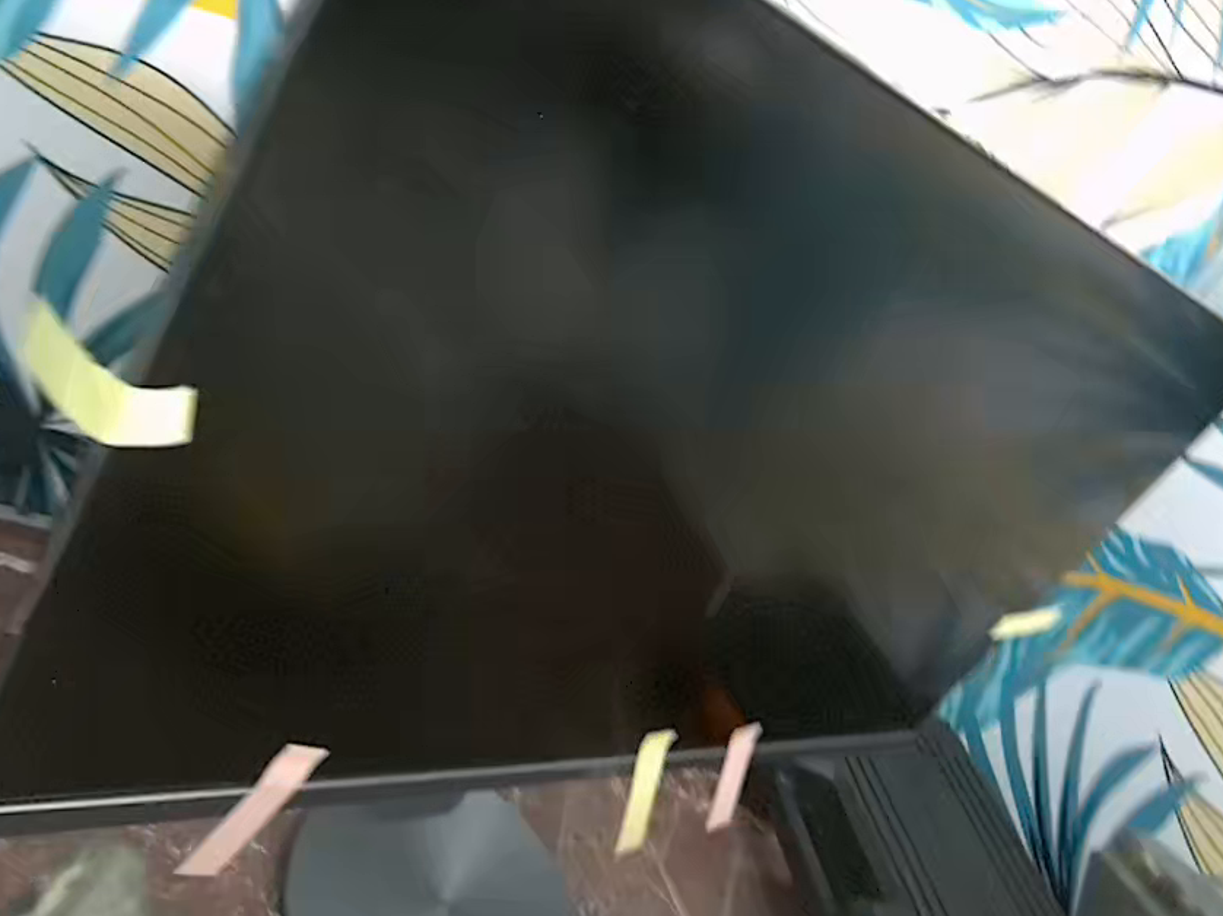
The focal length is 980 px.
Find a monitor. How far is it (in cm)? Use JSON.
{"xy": [683, 394], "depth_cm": 37.2}
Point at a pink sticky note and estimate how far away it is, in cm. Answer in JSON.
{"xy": [295, 759], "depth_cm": 40.2}
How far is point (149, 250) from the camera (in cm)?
66.2
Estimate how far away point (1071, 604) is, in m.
0.974
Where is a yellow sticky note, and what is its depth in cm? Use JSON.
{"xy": [656, 741], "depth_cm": 53.9}
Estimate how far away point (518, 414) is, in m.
0.339
